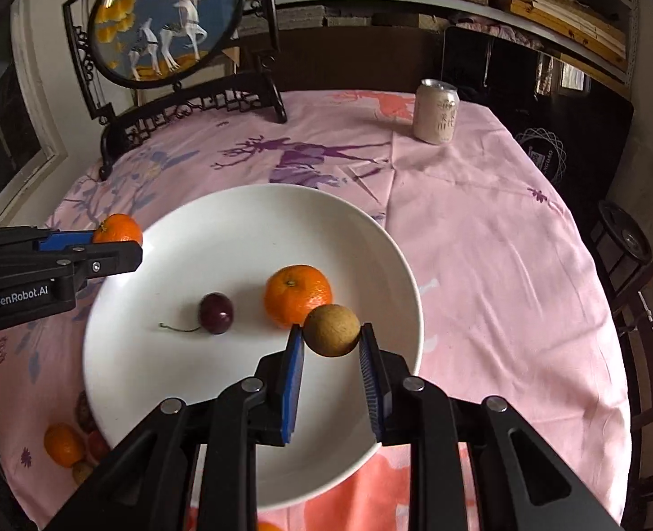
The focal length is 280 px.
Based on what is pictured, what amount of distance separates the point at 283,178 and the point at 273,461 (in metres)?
0.273

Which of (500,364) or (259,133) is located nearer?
(500,364)

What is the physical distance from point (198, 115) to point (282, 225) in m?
0.476

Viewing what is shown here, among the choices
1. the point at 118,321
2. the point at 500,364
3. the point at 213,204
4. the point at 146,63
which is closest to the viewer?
the point at 500,364

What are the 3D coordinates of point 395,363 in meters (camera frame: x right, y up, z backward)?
(0.024, -0.034, -0.090)

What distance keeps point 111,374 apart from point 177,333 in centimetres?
6.9

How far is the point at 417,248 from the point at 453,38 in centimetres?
298.6

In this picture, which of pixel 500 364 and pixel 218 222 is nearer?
pixel 500 364

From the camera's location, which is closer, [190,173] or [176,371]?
[176,371]

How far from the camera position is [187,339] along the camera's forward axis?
0.184 meters

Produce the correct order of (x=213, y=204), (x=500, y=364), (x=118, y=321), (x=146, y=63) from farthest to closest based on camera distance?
(x=146, y=63) > (x=213, y=204) > (x=118, y=321) > (x=500, y=364)

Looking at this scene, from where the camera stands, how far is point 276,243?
235mm

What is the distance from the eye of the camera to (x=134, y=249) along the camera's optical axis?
13.3 cm

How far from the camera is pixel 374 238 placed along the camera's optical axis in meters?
0.200

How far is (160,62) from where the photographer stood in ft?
1.081

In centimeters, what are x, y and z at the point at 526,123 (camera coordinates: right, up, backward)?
(169.8, 120.5, -165.9)

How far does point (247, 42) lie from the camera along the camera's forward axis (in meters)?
0.880

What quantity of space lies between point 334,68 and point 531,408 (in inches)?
46.08

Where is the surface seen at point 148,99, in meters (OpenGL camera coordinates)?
(-0.948, 0.868, -1.032)

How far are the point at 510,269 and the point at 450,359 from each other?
107 millimetres

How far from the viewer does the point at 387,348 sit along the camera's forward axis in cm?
15.9

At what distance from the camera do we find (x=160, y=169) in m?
0.358

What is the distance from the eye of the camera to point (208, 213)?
242mm
